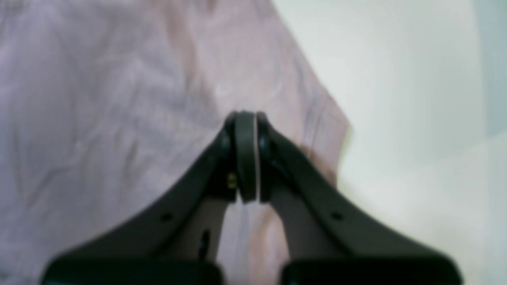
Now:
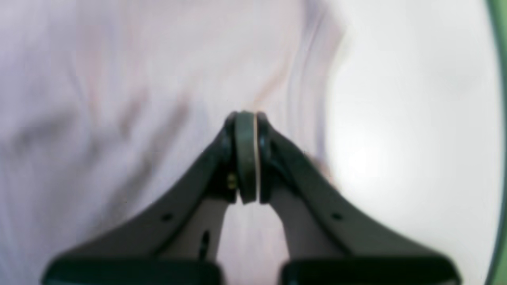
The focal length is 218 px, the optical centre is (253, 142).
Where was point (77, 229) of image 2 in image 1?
out of view
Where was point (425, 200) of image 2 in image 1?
out of view
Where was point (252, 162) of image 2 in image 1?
moved
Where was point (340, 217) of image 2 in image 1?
on the gripper
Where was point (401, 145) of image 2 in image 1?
out of view
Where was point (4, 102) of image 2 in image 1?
out of view
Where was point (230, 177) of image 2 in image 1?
on the gripper
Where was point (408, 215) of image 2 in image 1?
out of view
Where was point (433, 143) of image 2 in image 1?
out of view
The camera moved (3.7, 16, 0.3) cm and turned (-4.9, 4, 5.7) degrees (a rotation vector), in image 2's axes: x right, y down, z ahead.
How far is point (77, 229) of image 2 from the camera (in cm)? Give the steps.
Same point in image 1: out of view, so can't triangulate
Depth by eye ≈ 15.1 cm
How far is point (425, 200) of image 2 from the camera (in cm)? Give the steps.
Same point in image 1: out of view, so can't triangulate
Depth by eye ≈ 17.4 cm
